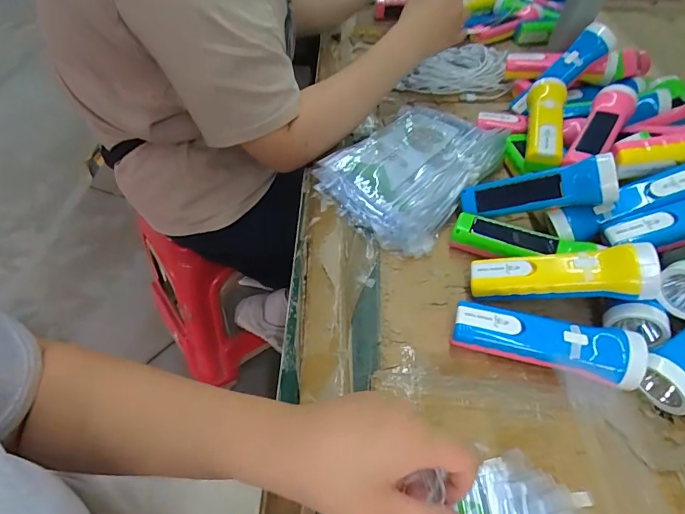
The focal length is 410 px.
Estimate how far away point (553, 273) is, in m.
0.384
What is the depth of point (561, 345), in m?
0.364
